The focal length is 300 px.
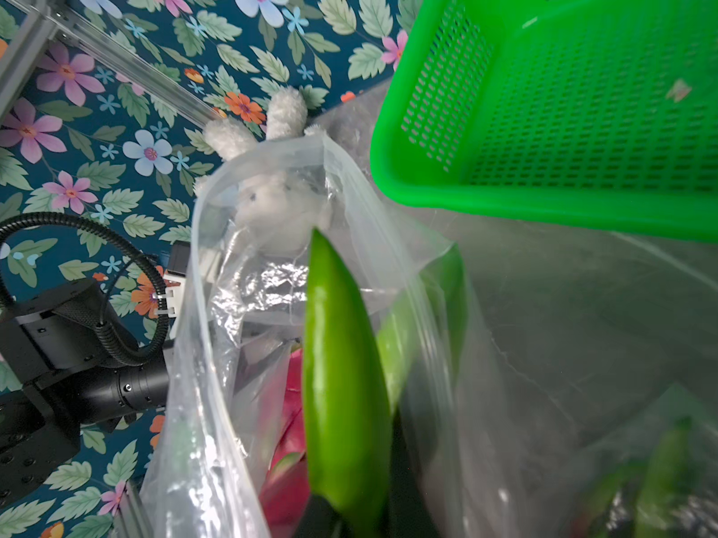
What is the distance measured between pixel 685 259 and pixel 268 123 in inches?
20.76

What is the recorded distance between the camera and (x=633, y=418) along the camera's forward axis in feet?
0.589

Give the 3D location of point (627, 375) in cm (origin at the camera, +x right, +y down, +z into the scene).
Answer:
(16.2, 6.0, 18.6)

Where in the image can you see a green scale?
(342, 373)

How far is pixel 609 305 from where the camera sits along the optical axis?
7.96 inches

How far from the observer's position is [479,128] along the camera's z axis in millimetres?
309

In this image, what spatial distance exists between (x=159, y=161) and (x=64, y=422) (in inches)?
21.76

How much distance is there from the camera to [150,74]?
0.593 metres

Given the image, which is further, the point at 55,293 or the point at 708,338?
the point at 55,293

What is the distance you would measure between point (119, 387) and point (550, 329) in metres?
0.353

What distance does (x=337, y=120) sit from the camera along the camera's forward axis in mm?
496

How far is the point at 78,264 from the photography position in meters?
0.561

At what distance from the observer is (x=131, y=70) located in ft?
1.886

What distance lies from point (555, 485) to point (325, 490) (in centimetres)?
20.0

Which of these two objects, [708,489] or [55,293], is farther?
[55,293]

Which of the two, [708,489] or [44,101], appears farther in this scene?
[44,101]

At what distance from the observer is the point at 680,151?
0.200 meters

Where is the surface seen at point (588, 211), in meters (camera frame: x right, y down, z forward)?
(0.111, -0.026, 0.148)
